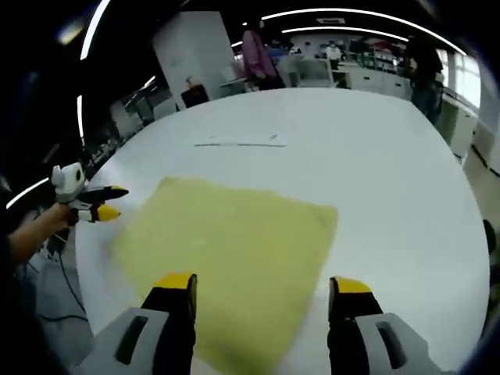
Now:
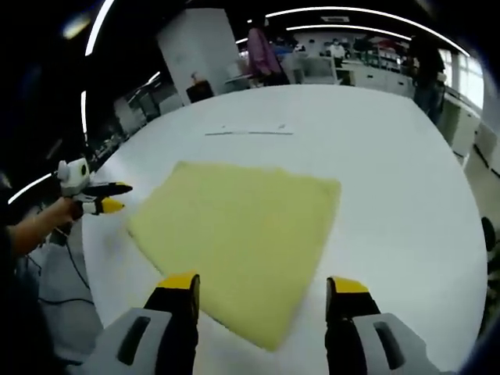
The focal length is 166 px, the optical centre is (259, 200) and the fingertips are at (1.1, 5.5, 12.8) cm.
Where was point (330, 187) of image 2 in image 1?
[325, 214]
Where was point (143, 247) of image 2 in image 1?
[135, 260]
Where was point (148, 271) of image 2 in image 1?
[140, 287]
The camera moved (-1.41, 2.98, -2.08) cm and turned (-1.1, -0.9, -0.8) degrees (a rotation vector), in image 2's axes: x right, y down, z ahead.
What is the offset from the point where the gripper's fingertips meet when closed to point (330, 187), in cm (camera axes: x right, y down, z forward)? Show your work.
Match in image 1: (325, 214)
Lens distortion: small
With the camera's turn undone = (325, 214) rotated by (1.1, 0.9, 0.8) degrees = (328, 212)
Shift in y = 212 - 187 = 25 px
Pixels from centre = 212 - 200 = 12 px
Depth = (focal length * move down - pixels from centre * move ahead) / shift = (166 * 2.98 - 12 * (-2.08)) / 25 = (494.68 - (-24.96)) / 25 = 519.64 / 25 = 20.8 cm
Right of the camera ~ 9.5 cm
Down from the camera ~ -1.7 cm
Offset = (right, down, depth) - fingertips = (9.5, -1.7, 20.8) - (1.1, 5.5, 12.8) = (8.4, -7.2, 8.0) cm
Between the fingers? no
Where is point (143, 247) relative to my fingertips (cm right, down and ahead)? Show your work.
Match in image 1: (135, 260)
Lens distortion: too large to triangulate
Estimated depth ~ 23.0 cm
Right of the camera ~ -20.3 cm
Down from the camera ~ 8.1 cm
Offset = (right, down, depth) - fingertips = (-20.3, 8.1, 23.0) - (1.1, 5.5, 12.8) = (-21.4, 2.6, 10.2) cm
Between the fingers? no
